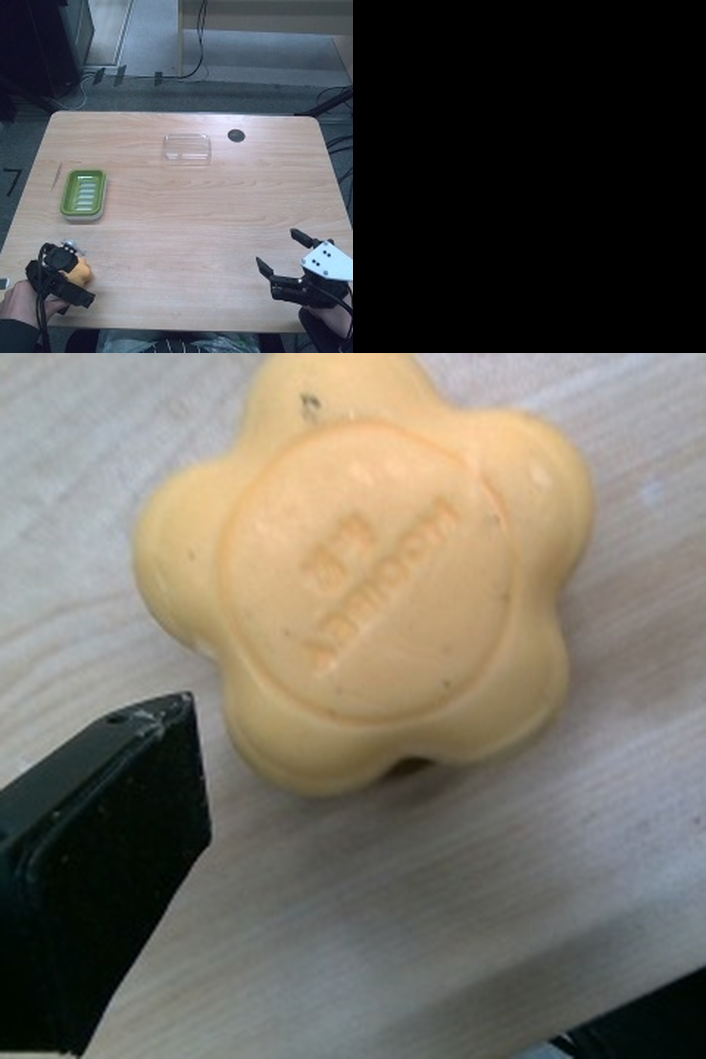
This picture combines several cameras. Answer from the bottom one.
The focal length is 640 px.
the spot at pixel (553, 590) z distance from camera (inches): 3.3
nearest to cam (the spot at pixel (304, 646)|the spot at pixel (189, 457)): spot at pixel (304, 646)
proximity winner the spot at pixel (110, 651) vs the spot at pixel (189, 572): spot at pixel (189, 572)
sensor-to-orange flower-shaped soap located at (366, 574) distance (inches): 3.3
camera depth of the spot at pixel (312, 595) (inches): 3.3
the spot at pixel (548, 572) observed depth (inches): 3.3
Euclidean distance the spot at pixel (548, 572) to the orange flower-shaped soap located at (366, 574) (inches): 1.0
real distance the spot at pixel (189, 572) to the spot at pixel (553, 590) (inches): 1.9
